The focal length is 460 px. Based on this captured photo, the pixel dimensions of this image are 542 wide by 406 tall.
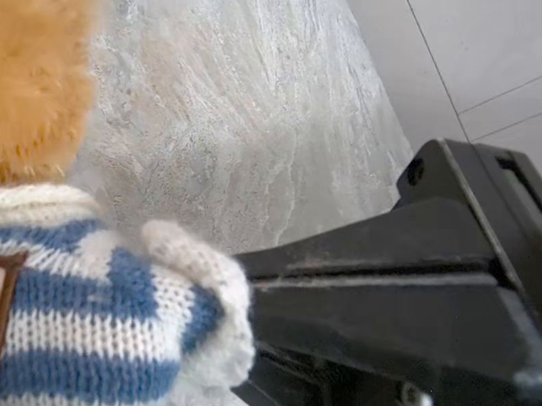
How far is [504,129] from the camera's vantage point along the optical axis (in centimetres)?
69.5

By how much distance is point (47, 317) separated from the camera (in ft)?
0.273

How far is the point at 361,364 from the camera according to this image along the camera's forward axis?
10.2 cm

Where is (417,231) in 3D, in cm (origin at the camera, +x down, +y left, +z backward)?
(0.7, -3.1, -12.0)

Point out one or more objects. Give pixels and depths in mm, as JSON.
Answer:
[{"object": "blue-and-white striped shirt", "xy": [66, 345], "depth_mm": 82}]

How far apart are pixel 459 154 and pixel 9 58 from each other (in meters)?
0.124

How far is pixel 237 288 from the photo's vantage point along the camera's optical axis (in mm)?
101

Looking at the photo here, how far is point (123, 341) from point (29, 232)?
0.034m

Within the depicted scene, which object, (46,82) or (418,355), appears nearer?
(418,355)

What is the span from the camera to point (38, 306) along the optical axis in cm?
8.4

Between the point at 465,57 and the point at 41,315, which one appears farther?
the point at 465,57

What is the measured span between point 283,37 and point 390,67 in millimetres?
268

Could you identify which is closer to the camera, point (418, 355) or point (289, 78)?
point (418, 355)

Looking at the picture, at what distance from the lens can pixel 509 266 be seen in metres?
0.114

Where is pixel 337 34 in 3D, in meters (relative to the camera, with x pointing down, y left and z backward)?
(-0.191, -0.072, -0.620)

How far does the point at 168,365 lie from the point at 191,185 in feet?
0.816

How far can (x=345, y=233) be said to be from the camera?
0.118 meters

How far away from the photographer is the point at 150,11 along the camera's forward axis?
355 mm
